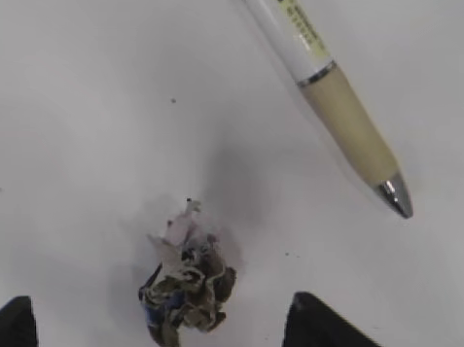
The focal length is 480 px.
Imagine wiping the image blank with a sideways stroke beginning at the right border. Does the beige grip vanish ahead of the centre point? Yes
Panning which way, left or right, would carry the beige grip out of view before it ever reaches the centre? Left
